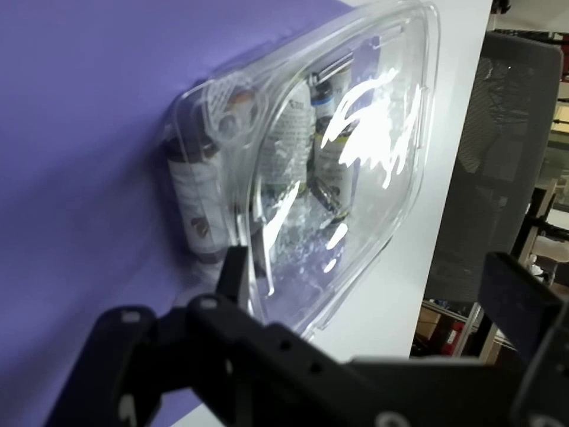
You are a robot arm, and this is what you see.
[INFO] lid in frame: Y
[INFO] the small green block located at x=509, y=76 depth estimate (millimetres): No small green block in this image
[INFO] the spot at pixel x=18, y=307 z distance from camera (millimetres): 163
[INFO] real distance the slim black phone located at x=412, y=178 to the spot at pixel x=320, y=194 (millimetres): No slim black phone visible
